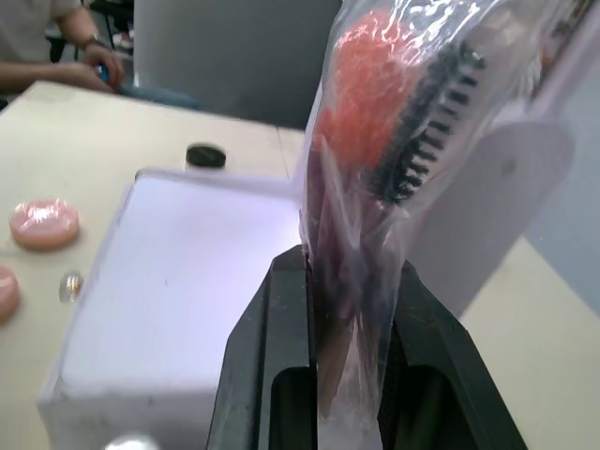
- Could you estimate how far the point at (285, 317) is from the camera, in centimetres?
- The camera is 6.3 cm from the point at (285, 317).
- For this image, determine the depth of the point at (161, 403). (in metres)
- 0.141 m.
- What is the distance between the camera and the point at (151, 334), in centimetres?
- It's about 15.9 cm away.
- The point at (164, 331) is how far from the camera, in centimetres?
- 16.2 cm from the camera.
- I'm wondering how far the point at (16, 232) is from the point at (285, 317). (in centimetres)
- They're about 36.0 cm apart.
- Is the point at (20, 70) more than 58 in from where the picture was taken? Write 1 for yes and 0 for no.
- 0
